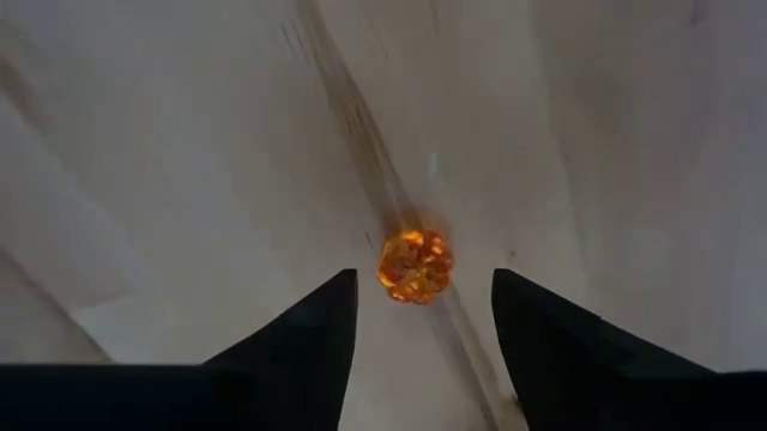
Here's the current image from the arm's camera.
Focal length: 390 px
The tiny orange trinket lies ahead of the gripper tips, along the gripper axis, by 0.4 in.
